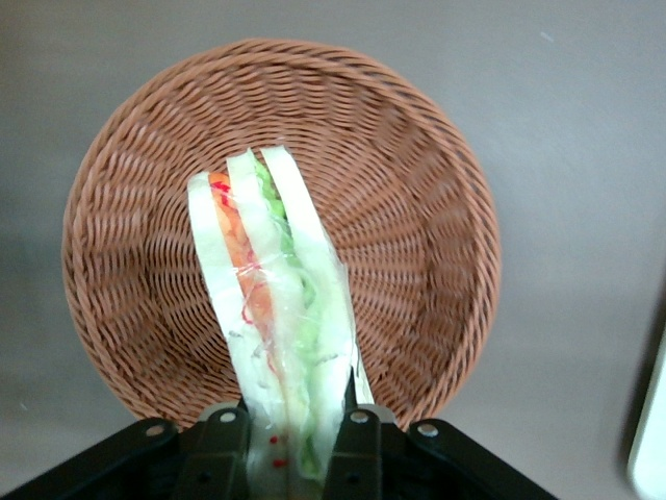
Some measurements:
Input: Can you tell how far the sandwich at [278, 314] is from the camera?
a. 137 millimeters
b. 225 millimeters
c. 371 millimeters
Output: a
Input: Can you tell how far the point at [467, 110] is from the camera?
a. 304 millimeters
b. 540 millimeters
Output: a
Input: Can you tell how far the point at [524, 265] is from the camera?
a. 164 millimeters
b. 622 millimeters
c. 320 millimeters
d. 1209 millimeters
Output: c
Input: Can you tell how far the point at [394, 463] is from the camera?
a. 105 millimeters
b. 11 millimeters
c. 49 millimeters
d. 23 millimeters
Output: a
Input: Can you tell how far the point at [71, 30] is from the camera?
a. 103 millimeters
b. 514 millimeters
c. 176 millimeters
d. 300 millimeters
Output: d
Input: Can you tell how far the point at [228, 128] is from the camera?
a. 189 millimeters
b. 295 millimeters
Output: b
